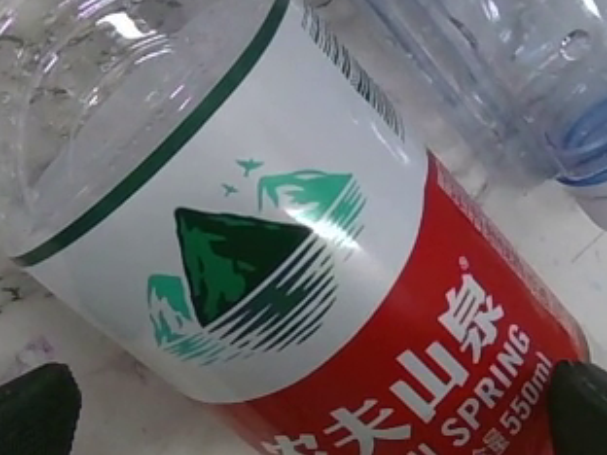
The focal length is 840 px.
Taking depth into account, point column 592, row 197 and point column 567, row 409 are 2.5in apart.
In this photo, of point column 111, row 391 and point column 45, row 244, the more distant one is point column 111, row 391.
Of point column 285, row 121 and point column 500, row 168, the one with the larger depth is point column 500, row 168.
